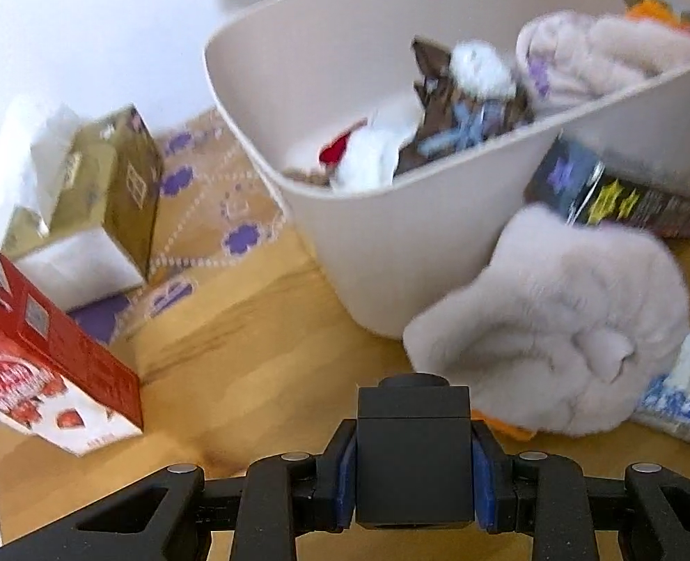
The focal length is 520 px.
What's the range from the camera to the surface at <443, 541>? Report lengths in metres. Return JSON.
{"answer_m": 0.204}
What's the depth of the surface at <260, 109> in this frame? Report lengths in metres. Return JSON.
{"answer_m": 0.333}
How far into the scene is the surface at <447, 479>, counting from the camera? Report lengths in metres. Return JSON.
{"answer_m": 0.117}
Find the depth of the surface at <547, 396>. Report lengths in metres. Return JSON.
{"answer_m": 0.202}
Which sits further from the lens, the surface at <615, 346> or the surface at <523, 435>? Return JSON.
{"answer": "surface at <523, 435>"}
